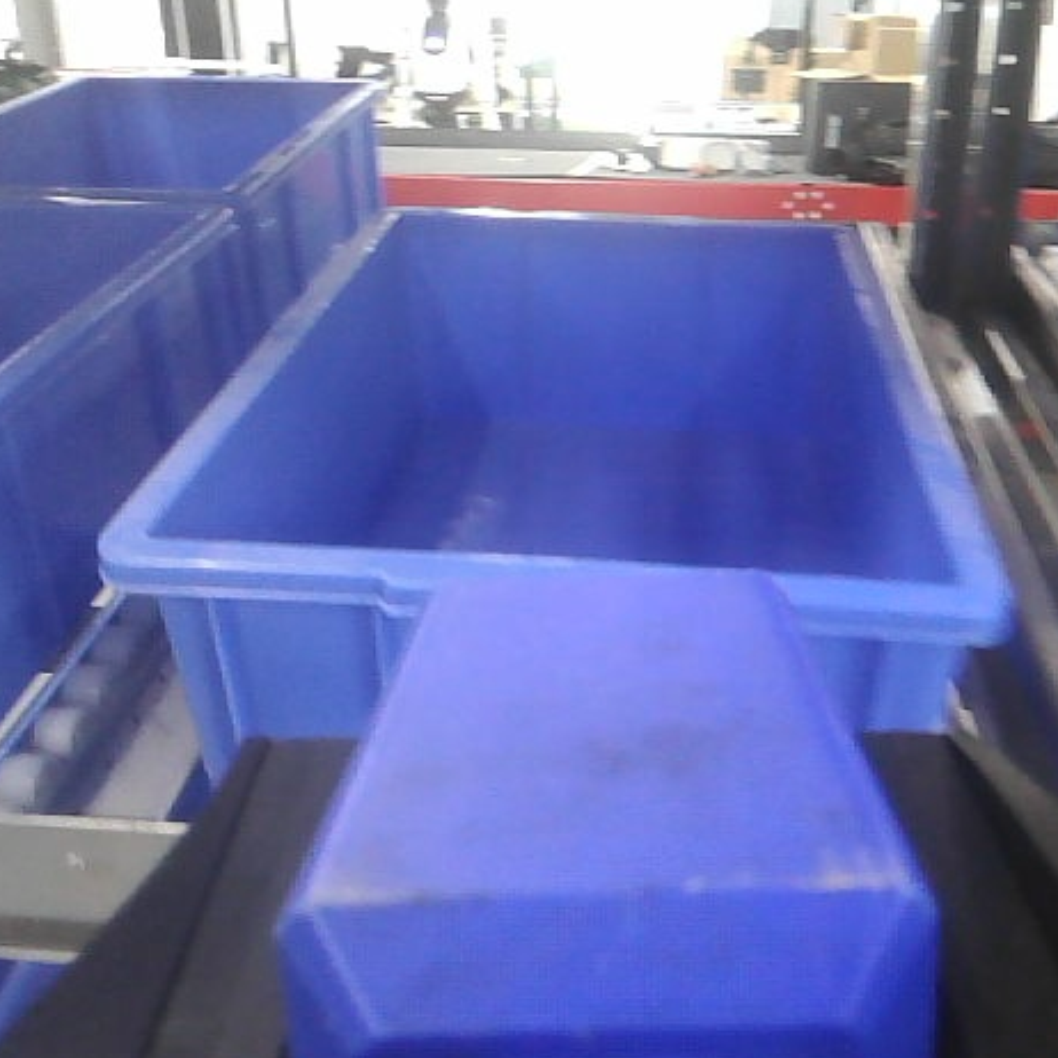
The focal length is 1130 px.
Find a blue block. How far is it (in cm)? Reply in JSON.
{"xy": [608, 793], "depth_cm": 7.7}
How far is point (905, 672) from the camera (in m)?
0.428
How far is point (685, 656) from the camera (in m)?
0.094
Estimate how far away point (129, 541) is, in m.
0.443
